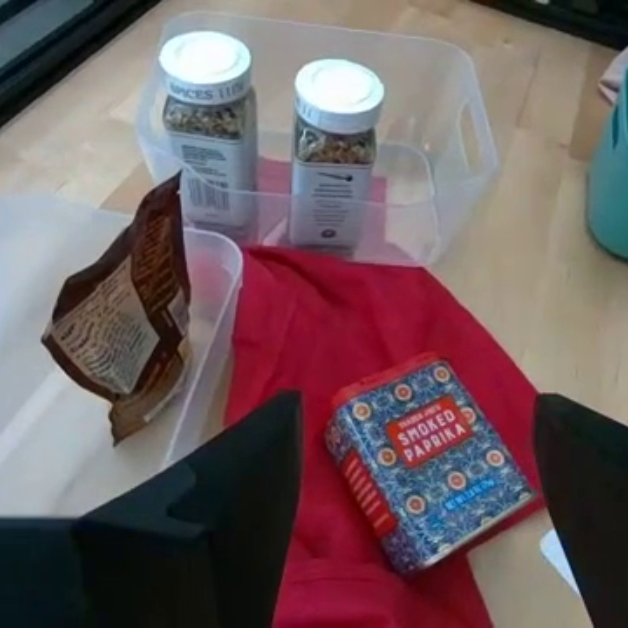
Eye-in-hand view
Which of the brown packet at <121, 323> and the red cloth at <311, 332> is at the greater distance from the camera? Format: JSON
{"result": "red cloth"}
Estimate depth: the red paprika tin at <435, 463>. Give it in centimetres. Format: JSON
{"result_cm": 24.2}
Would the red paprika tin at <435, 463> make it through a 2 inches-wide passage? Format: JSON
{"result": false}
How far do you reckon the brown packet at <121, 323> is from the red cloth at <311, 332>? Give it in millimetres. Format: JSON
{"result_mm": 98}
